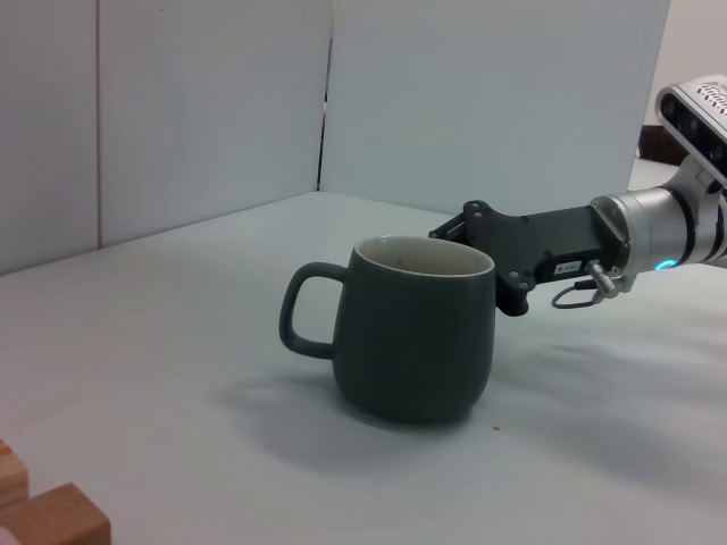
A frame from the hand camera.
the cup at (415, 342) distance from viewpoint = 36.0 cm.
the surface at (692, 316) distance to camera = 60.8 cm.
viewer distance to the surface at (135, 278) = 56.2 cm.
